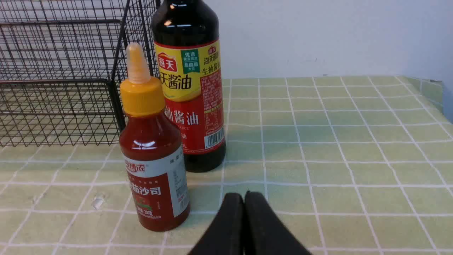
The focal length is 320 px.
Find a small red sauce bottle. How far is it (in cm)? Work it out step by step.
Position in the image: (150, 138)
Endpoints: (119, 144), (178, 129)
Size in pixels = sqrt((178 - 119)**2 + (144 - 129)**2) = 61 px
Actual size ~ 4.8 cm
Depth = focal length * actual size / size in pixels = 320 * 4.8 / 61 = 25.2 cm
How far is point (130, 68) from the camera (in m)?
0.236
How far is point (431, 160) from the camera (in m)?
0.381
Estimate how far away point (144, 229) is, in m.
0.306
